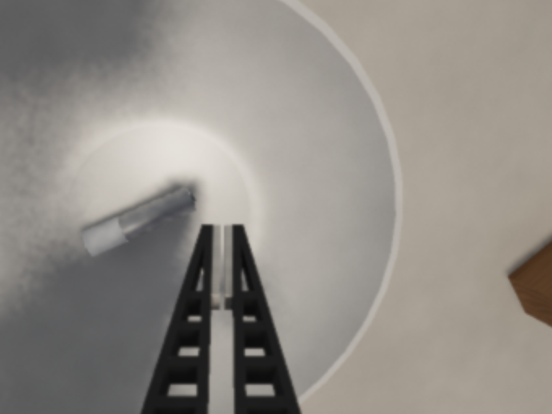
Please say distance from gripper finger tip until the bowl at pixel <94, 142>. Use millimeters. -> Roughly 65mm
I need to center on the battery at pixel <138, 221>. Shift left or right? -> Left
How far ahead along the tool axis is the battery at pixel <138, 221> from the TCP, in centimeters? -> Roughly 2.3cm
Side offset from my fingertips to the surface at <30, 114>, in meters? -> Left 0.066m
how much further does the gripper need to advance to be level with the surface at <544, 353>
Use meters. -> Roughly 0.029m
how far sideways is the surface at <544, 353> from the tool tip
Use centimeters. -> Right 19.3cm
